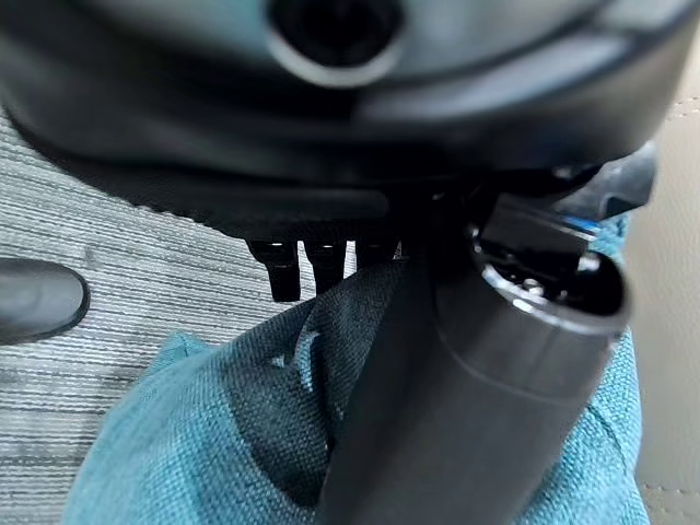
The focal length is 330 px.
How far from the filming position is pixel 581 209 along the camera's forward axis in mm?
66

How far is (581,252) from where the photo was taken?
6.5 cm

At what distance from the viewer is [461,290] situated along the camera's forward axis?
0.062m

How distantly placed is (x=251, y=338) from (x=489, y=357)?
61 mm

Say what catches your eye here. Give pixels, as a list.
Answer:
- blue fabric (218,436)

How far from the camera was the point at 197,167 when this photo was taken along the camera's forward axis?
0.204ft

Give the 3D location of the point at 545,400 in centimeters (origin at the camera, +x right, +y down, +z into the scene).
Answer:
(3.3, 2.3, 6.2)

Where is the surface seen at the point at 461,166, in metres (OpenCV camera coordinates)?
(0.017, -0.020, 0.060)

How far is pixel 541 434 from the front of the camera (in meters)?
0.065

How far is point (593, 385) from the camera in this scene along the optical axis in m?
0.064

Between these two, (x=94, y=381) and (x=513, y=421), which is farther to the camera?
(x=94, y=381)

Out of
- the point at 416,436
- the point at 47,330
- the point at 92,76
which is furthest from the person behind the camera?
the point at 47,330

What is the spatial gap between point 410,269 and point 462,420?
0.109 ft

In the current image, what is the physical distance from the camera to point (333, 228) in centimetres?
9.0

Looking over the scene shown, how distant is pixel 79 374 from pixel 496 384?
0.496 m

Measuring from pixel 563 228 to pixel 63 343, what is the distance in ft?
1.690

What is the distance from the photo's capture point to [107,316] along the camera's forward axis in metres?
0.417

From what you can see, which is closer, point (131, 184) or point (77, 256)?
point (131, 184)
